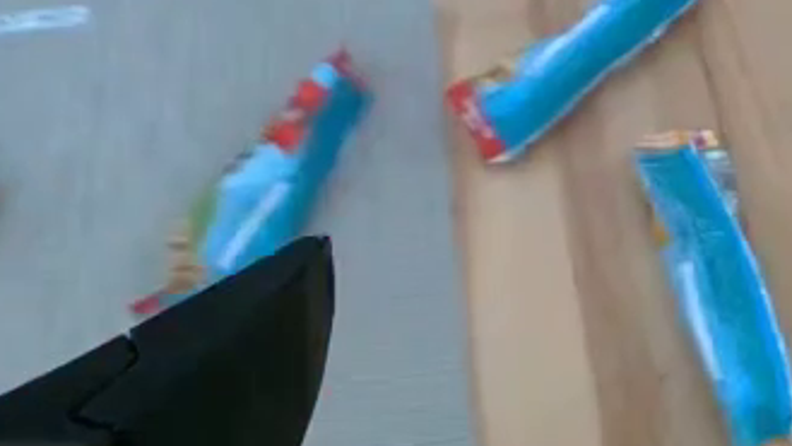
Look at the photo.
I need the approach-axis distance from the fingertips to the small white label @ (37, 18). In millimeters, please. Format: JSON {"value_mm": 260}
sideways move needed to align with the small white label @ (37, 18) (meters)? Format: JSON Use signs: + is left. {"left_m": 0.234}
